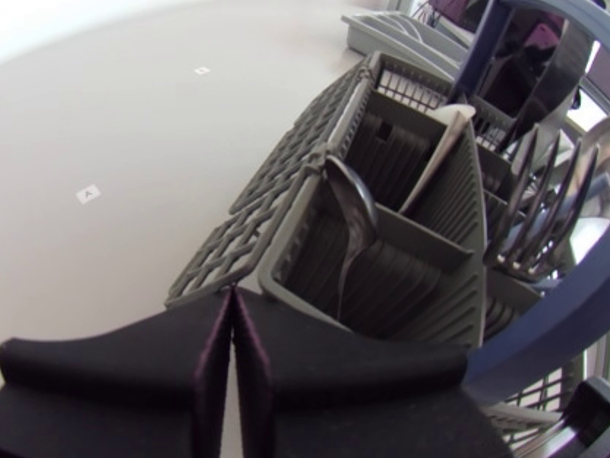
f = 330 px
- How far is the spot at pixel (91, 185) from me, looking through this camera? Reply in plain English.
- Depth: 22.6 cm.
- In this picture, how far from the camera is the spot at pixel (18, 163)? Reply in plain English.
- It's roughly 21.6 cm from the lens.
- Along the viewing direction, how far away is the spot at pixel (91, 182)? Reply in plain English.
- Estimated at 22.7 cm.
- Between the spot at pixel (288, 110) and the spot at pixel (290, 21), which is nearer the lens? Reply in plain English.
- The spot at pixel (288, 110) sits closer.
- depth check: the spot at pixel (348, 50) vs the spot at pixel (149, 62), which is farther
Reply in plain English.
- The spot at pixel (348, 50) is more distant.
